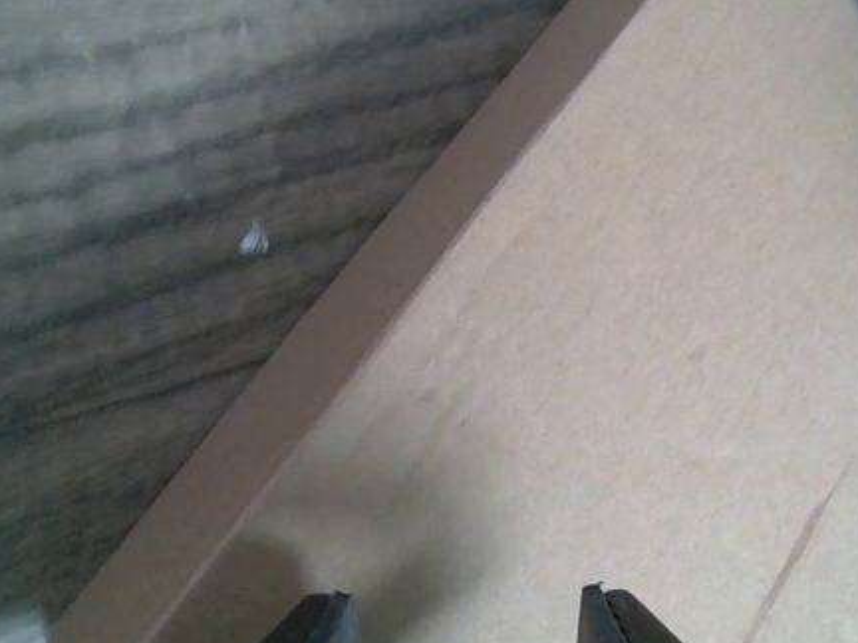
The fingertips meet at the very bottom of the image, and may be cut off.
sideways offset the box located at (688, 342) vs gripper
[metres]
For the box located at (688, 342): 0.036 metres right.

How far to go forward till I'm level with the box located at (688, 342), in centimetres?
About 4.5 centimetres.

